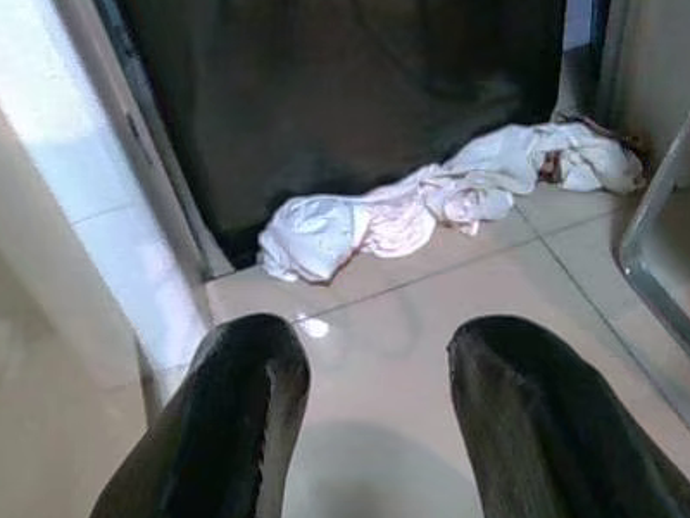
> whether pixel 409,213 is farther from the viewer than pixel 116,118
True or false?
True.
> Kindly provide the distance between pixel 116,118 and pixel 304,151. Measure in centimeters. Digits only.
32.8
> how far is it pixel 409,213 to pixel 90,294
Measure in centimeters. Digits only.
45.2
